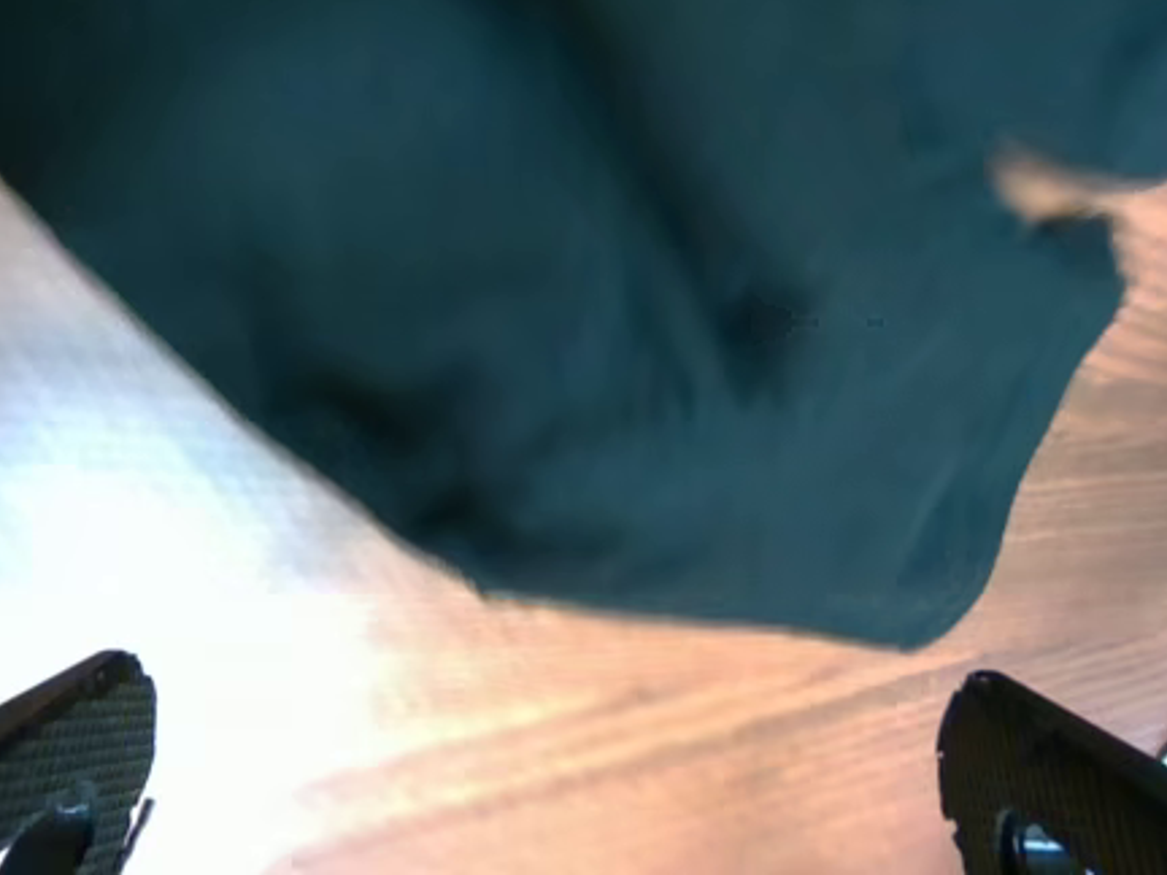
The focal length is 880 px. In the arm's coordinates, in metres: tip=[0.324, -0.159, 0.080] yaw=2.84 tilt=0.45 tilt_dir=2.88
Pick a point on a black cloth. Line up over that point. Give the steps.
Black cloth: at (511, 168)
Where the gripper would land: (344, 382)
Error right in the image ≈ 0.035 m
Error up in the image ≈ 0.038 m
Image right, in the arm's axes = (cos(yaw), sin(yaw)) = (cos(2.84), sin(2.84)) = (-0.955, 0.297)
Image up, in the arm's axes = (-sin(yaw), cos(yaw)) = (-0.297, -0.955)
Move = error right · image right + error up · image up = 0.035 · (-0.955, 0.297) + 0.038 · (-0.297, -0.955) = (-0.045, -0.026) m
Target = tip + move = (0.324, -0.159) + (-0.045, -0.026) = (0.279, -0.185) m
Distance to move = √((-0.045)² + (-0.026)²) = 0.052 m
Lined up to begin with (within 0.02 m)? 0.052 ≥ 0.02, so no
